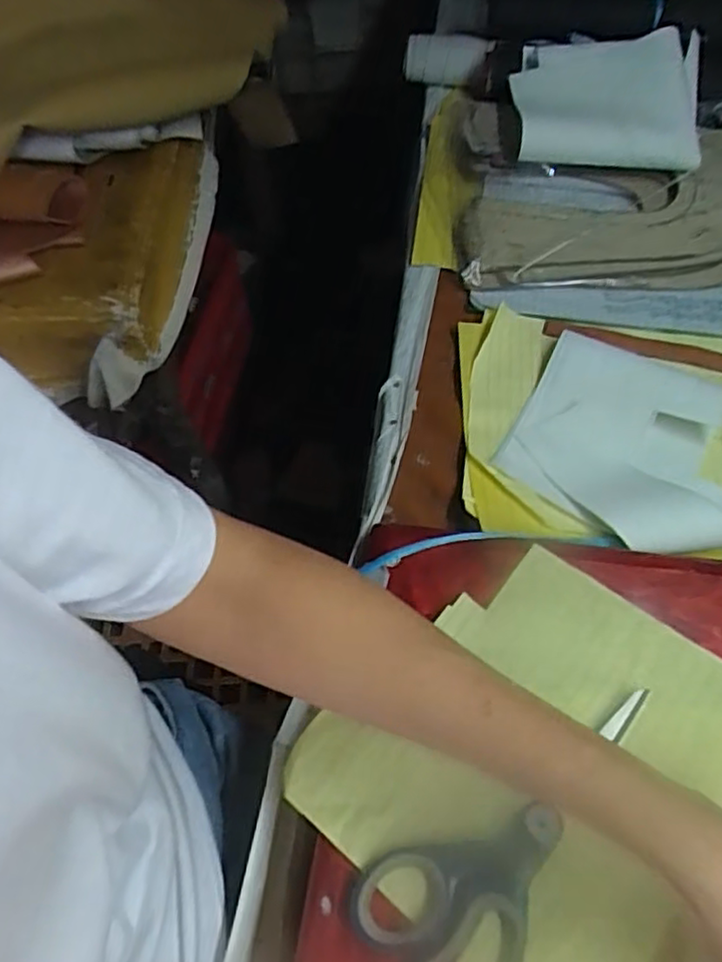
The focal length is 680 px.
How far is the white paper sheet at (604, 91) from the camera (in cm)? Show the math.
Edge pixels: (511, 97), (697, 97)
Actual size ≈ 19.7 cm
Size in the image = 697 - 511 = 186 px
Distance from the camera = focal length · actual size / size in the image = 680 · 19.7 / 186 = 72.0 cm
